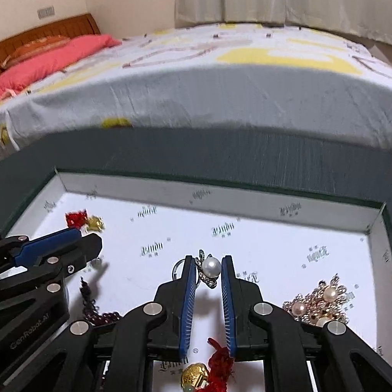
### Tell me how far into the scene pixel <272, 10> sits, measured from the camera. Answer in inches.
45.4 in

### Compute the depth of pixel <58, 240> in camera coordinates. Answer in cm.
14.8 cm

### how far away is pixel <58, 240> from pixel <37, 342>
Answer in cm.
9.2 cm

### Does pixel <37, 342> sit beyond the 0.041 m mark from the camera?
yes

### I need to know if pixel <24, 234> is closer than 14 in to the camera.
yes

